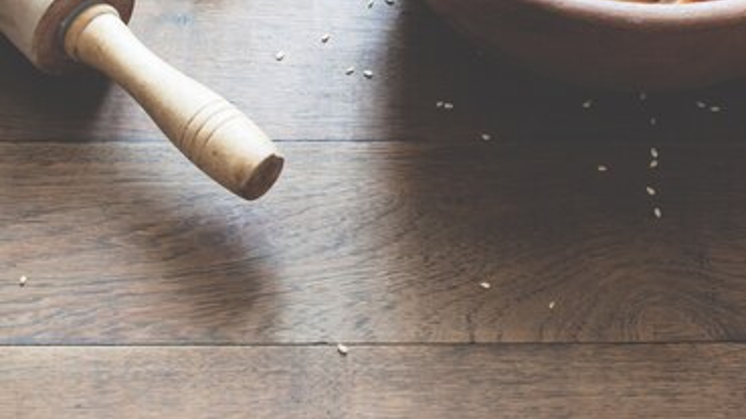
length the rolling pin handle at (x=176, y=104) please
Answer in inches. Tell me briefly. 4.1 inches, roughly.
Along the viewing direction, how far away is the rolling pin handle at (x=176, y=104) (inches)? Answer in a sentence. I'd say 32.7 inches.
